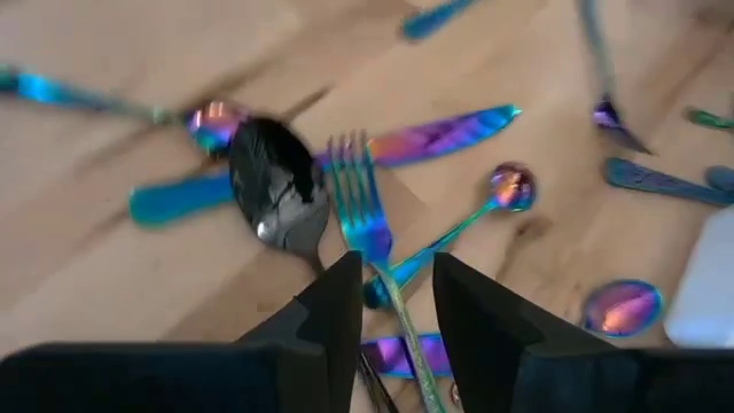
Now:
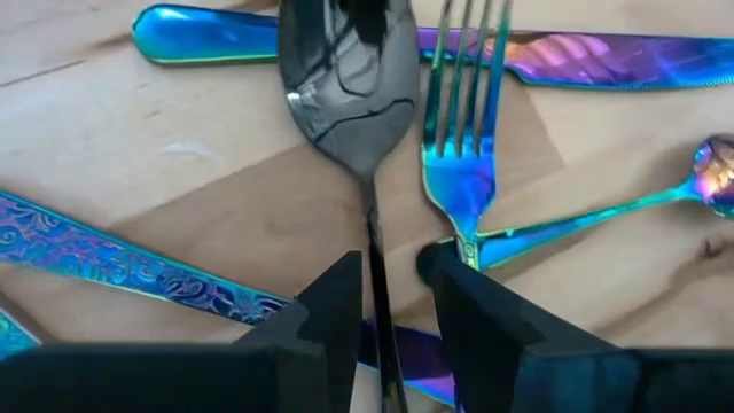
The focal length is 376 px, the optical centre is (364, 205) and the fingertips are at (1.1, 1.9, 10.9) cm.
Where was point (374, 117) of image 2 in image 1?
[308, 220]
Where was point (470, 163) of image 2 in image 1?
[372, 226]
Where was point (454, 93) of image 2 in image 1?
[349, 186]
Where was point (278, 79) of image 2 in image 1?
[235, 217]
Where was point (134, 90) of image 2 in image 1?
[137, 251]
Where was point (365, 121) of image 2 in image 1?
[301, 222]
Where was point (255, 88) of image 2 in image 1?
[218, 227]
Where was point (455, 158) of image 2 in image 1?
[363, 226]
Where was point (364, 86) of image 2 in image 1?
[299, 206]
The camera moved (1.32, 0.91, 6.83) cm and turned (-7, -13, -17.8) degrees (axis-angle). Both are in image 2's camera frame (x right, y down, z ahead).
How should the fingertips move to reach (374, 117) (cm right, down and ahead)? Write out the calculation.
Match in image 1: (308, 220)
Lens distortion: small
Corrected for the turn = (308, 220) rotated by (7, 13, 17.8) degrees = (398, 170)
Disparity in y = 170 - 117 = 53 px
Pixels from centre = 170 - 205 = -35 px
Depth = (focal length * move down - pixels from centre * move ahead) / disparity = (376 * 0.91 - (-35) * 6.83) / 53 = (342.16 - (-239.05)) / 53 = 581.21 / 53 = 11.0 cm
Right of the camera = (x - centre x) * depth / focal length = (374 - 364) * 11.0 / 376 = 0.3 cm
Down from the camera = (y - centre y) * depth / focal length = (117 - 205) * 11.0 / 376 = -2.6 cm
From the fingertips = (right, down, depth) - fingertips = (0.3, -2.6, 11.0) - (1.1, 1.9, 10.9) = (-0.8, -4.5, 0.1) cm
Is that point where the fingertips would close? no
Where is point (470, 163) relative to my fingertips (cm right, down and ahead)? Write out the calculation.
Match in image 1: (372, 226)
Lens distortion: small
Corrected for the turn = (372, 226) rotated by (7, 13, 17.8) degrees = (458, 195)
Disparity in y = 195 - 163 = 32 px
Pixels from centre = 195 - 205 = -10 px
Depth = (focal length * move down - pixels from centre * move ahead) / disparity = (376 * 0.91 - (-10) * 6.83) / 32 = (342.16 - (-68.3)) / 32 = 410.46 / 32 = 12.8 cm
Right of the camera = (x - centre x) * depth / focal length = (470 - 364) * 12.8 / 376 = 3.6 cm
Down from the camera = (y - centre y) * depth / focal length = (163 - 205) * 12.8 / 376 = -1.4 cm
From the fingertips = (right, down, depth) - fingertips = (3.6, -1.4, 12.8) - (1.1, 1.9, 10.9) = (2.5, -3.3, 1.9) cm
Is that point where the fingertips would close? no
